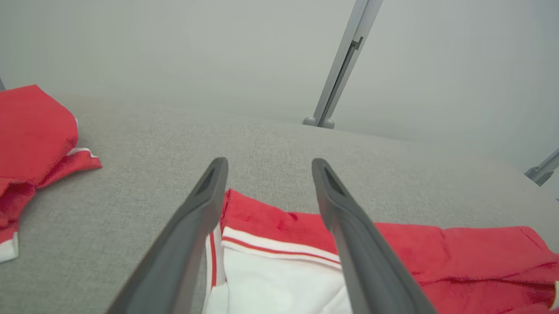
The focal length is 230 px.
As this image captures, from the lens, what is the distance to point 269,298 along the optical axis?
178 mm

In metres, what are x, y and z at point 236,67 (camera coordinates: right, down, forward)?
(-0.121, -0.251, 0.624)

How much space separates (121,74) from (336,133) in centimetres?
61.8

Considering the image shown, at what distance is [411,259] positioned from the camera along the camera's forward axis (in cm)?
23.2

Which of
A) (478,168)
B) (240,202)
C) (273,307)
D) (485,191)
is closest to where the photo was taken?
(273,307)

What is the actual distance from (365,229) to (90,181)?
0.912 feet

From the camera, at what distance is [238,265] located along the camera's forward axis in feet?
0.631

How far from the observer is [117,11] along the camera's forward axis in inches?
20.36

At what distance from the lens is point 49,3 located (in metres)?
0.492

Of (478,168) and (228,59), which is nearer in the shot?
(478,168)

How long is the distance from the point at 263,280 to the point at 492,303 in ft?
0.758

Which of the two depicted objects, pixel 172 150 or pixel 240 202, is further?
pixel 172 150

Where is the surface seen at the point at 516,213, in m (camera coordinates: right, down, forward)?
(0.385, 0.092, 0.353)

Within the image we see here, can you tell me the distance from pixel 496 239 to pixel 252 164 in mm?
323

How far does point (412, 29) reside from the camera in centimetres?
58.5

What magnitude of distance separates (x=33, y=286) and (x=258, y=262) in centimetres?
16.9

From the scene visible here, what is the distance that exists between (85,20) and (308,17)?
0.558 meters

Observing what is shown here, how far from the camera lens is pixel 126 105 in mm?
364

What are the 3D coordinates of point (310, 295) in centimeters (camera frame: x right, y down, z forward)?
(2.5, 11.3, 18.4)

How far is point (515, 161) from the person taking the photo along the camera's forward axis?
36.96 inches

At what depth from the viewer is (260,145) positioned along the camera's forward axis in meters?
0.342

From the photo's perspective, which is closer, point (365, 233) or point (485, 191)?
point (365, 233)

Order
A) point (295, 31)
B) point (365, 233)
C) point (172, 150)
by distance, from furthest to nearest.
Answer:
1. point (295, 31)
2. point (172, 150)
3. point (365, 233)
